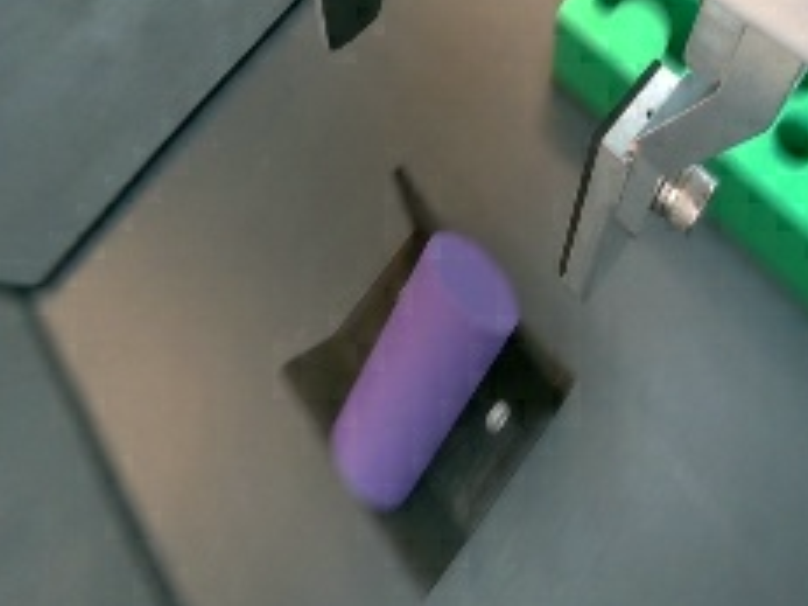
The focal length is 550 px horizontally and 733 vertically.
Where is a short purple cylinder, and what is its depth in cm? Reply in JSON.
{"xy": [456, 310], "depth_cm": 23.3}
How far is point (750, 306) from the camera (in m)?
0.314
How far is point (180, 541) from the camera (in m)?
0.326
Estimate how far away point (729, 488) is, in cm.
29.2
